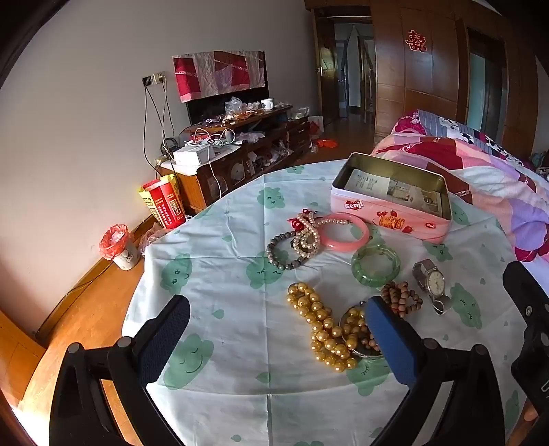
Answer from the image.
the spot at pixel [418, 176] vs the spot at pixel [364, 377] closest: The spot at pixel [364, 377].
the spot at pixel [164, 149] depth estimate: 1198 mm.
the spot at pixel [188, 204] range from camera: 1349 mm.
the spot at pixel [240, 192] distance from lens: 389 mm.
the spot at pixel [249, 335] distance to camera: 194 mm.
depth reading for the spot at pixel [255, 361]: 171 mm.
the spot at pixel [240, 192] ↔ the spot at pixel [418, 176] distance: 355 mm.
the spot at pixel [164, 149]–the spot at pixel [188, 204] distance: 427 mm.
